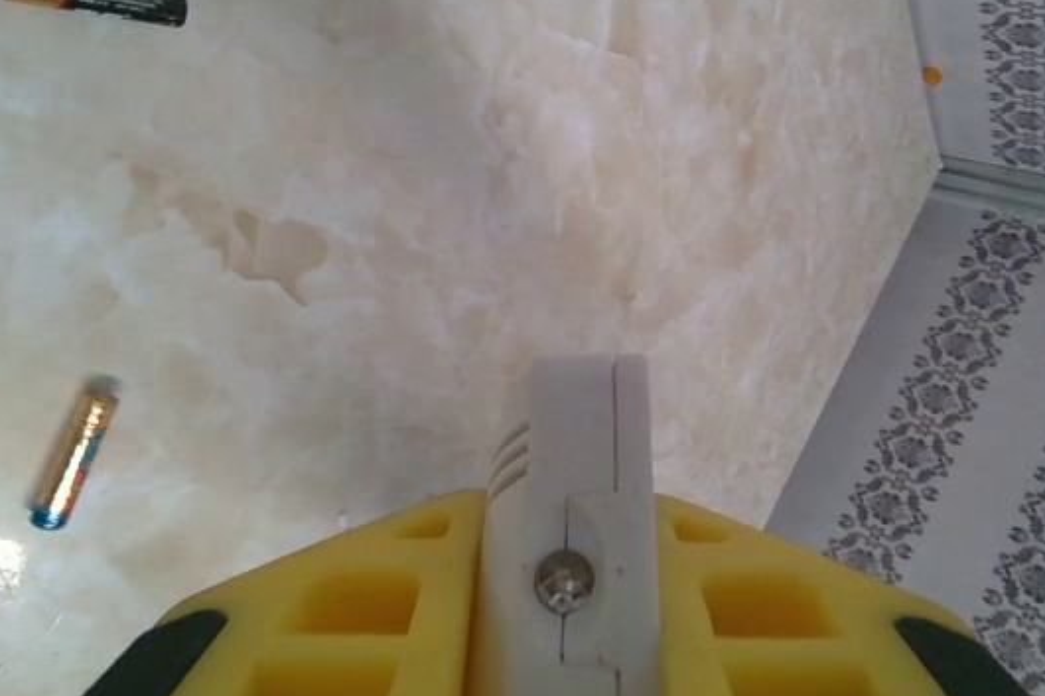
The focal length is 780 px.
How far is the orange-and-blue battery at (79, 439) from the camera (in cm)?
23.4
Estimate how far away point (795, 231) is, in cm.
58.0
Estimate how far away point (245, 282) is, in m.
0.265
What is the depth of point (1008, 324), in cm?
76.7
